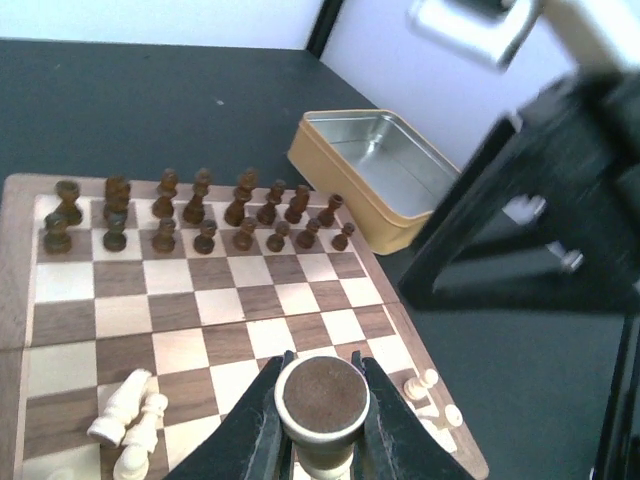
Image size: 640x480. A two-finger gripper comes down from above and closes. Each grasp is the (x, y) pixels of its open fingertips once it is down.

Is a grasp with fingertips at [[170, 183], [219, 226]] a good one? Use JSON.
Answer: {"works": false, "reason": "blocked"}

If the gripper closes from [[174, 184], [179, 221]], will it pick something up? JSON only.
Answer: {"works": false, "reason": "slips"}

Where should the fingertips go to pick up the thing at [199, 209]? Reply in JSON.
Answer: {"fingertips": [[176, 199], [217, 209]]}

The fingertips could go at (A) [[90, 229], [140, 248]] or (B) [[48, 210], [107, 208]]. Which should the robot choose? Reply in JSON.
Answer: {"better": "A", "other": "misses"}

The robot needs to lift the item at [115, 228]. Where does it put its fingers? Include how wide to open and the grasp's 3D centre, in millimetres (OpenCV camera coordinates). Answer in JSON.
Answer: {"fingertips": [[83, 246], [145, 231]], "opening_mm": 42, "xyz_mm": [-142, -3, 270]}

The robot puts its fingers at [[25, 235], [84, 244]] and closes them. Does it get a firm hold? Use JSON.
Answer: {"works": true}

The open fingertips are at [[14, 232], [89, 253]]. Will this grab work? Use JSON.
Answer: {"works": true}

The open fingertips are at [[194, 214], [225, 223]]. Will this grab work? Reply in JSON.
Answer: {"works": false, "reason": "misses"}

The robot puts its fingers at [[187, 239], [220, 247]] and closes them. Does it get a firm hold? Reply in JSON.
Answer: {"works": true}

